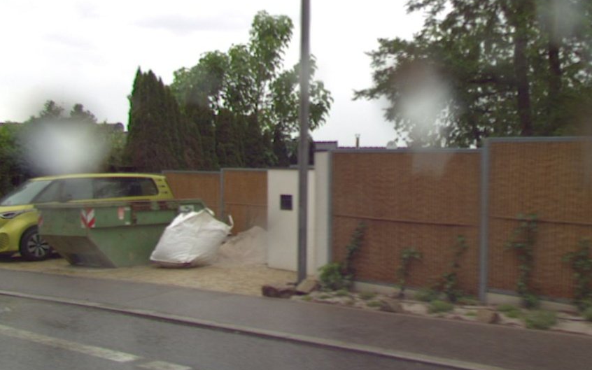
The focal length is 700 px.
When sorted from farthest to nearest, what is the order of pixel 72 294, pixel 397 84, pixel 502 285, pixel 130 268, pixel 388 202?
pixel 397 84
pixel 130 268
pixel 72 294
pixel 388 202
pixel 502 285

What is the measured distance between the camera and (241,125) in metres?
28.3

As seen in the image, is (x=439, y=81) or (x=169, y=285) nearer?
(x=169, y=285)

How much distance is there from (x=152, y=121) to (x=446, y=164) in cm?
1597

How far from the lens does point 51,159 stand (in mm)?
19026

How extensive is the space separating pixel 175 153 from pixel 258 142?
5.22 metres

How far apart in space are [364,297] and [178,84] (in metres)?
22.0

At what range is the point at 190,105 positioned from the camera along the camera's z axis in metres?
25.7

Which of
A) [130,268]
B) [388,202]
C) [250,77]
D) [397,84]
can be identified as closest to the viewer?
[388,202]

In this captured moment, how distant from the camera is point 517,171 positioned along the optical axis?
7.91m

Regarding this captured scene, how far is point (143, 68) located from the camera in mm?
23142

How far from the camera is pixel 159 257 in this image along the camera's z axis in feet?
43.5

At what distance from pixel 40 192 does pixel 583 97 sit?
12590mm

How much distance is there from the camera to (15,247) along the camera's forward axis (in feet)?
50.3

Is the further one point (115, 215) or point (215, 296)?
point (115, 215)

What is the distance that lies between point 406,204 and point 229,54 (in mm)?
22357

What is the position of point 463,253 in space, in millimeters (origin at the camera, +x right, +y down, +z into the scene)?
(2058, 816, 8441)

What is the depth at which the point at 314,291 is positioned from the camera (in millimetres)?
9224

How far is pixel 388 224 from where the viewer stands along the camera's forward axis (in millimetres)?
9263

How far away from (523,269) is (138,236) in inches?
327

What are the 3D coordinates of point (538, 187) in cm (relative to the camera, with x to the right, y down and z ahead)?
(274, 3, 774)

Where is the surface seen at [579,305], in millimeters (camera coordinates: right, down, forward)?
(3098, 1280, 7443)

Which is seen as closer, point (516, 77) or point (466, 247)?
point (466, 247)
